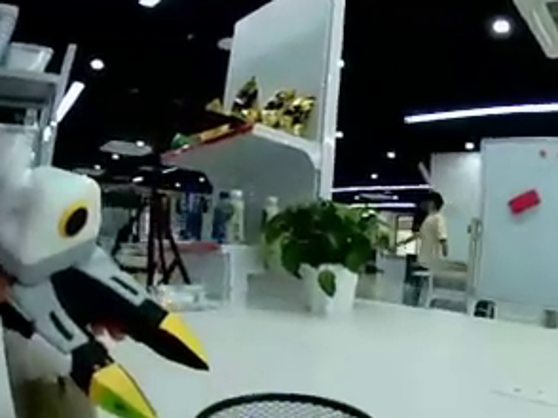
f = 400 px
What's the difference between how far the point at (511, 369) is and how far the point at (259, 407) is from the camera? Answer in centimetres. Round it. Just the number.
33

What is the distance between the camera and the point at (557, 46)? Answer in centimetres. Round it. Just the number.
214

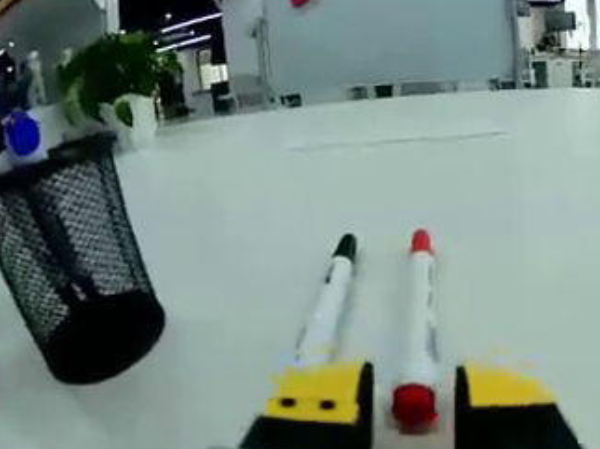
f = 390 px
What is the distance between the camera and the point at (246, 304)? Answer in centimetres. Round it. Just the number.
21

